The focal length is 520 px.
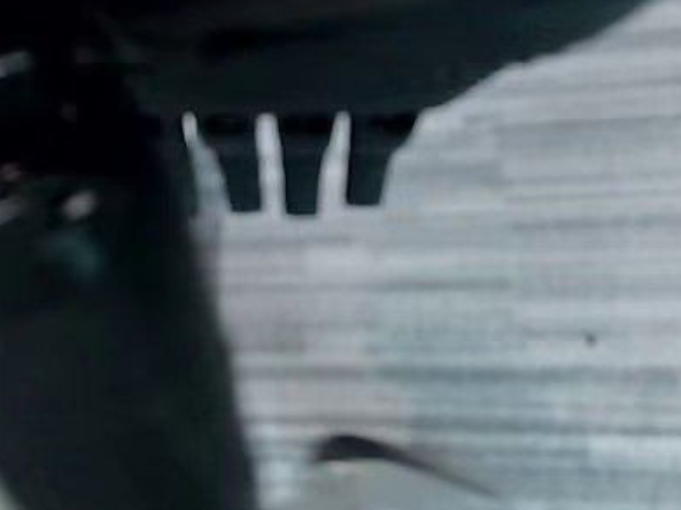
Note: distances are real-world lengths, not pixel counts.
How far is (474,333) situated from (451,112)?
0.284 meters

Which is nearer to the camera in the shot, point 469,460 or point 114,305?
point 114,305

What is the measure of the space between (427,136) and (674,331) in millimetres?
346

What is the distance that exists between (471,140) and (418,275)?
18.8cm

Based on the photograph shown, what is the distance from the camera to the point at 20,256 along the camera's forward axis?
0.069 m

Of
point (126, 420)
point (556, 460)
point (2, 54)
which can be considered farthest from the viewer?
point (556, 460)

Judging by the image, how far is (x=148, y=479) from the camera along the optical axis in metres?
0.096

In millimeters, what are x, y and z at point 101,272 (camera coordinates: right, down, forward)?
(-36, 3, 76)

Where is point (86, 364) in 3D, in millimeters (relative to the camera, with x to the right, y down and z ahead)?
(-39, 17, 79)

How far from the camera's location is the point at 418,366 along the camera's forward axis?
0.617 m

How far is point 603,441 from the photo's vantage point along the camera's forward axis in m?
0.575

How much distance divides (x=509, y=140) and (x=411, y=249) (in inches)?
7.29

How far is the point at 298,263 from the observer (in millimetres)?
668

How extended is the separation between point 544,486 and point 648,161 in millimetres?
382

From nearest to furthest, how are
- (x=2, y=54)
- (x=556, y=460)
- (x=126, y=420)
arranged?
1. (x=2, y=54)
2. (x=126, y=420)
3. (x=556, y=460)

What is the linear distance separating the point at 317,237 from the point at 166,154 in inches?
23.12

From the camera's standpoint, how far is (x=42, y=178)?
0.225 feet

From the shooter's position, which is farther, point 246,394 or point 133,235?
point 246,394

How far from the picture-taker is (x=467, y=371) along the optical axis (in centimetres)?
60.9

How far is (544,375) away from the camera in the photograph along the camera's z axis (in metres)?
0.597

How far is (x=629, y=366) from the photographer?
1.930ft

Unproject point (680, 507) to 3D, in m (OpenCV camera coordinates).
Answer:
(0.325, 0.241, 0.552)

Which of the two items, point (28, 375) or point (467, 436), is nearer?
point (28, 375)
